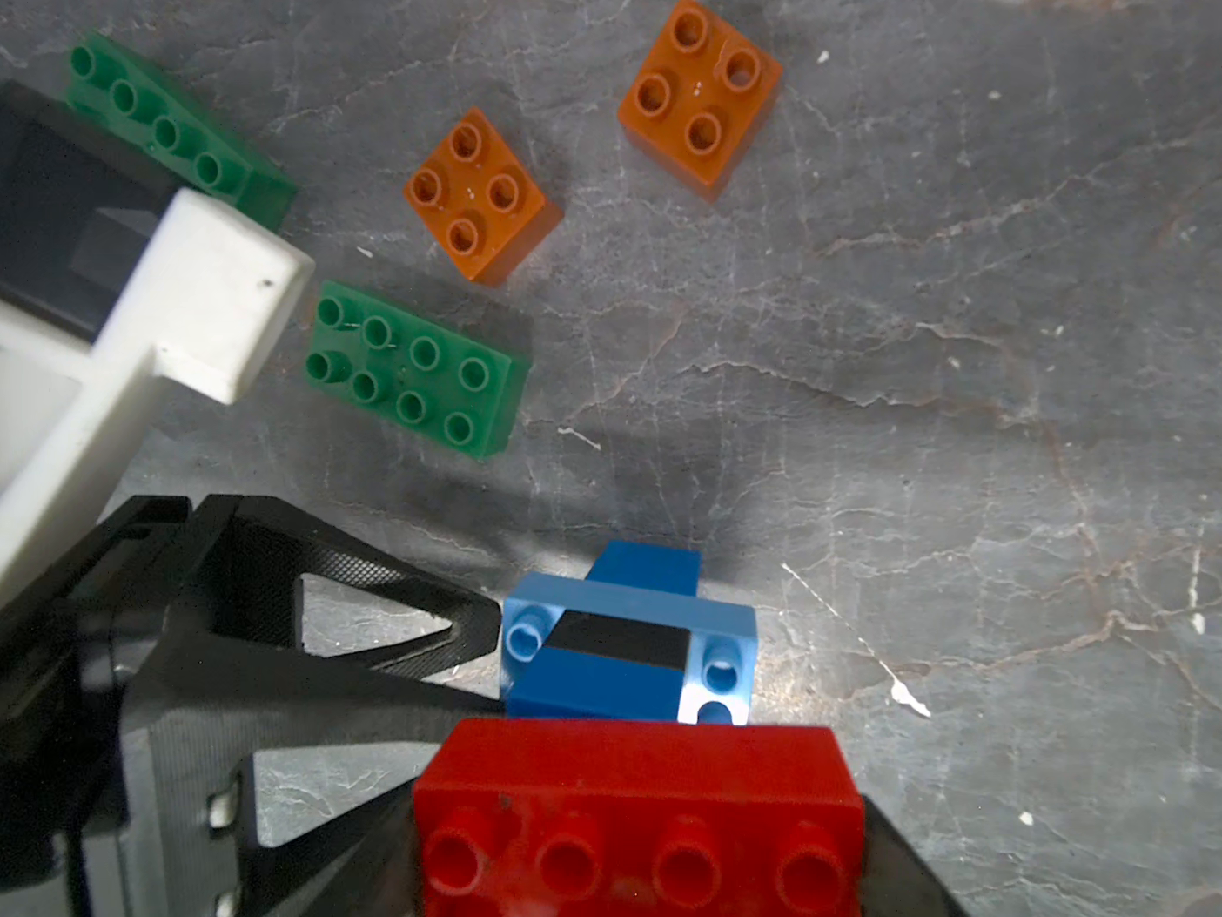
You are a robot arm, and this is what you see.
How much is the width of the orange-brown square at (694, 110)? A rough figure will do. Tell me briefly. roughly 34 mm
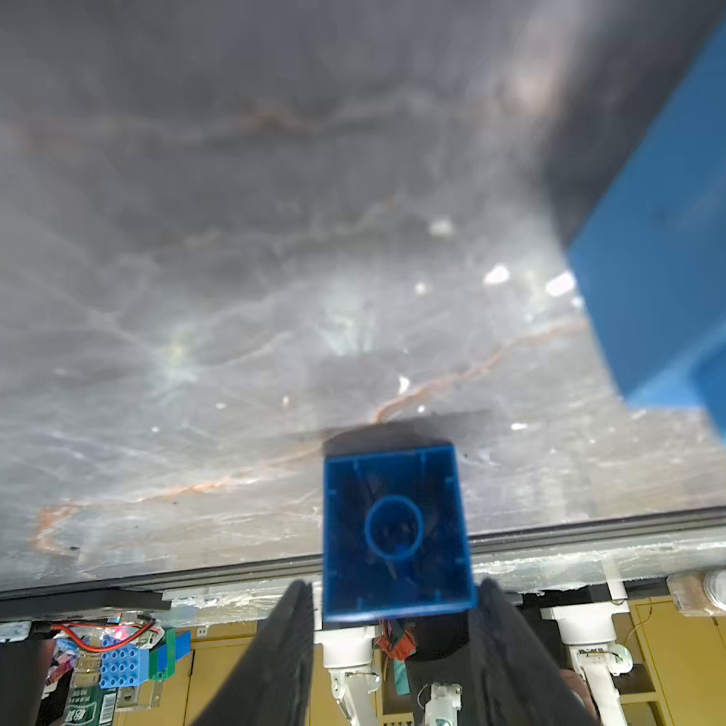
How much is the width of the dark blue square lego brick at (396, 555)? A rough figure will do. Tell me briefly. roughly 30 mm
